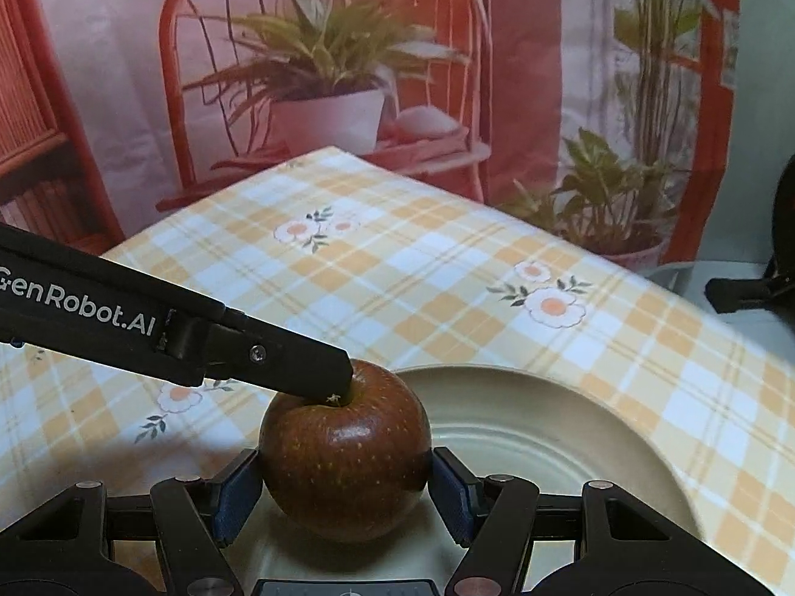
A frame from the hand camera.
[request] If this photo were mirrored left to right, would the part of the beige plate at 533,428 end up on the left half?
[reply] yes
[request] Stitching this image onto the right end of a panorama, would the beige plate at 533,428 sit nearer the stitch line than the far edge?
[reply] no
